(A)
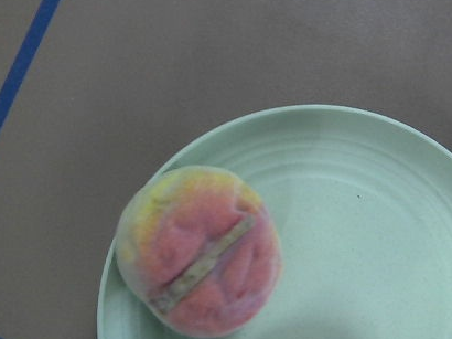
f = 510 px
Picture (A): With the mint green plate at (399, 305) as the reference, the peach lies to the left in the picture.
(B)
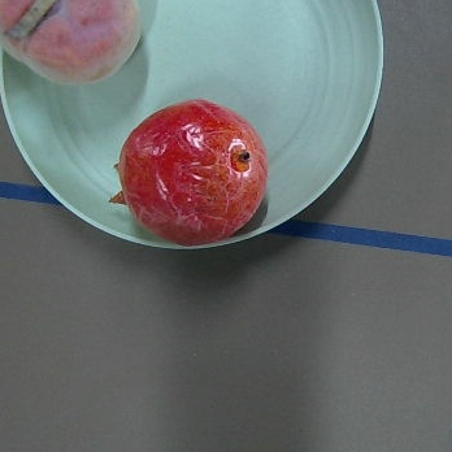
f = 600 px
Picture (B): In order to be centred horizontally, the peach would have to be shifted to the right.
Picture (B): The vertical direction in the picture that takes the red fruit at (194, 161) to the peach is up.
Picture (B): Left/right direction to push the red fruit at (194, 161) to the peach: left.
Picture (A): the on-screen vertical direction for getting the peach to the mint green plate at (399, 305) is down
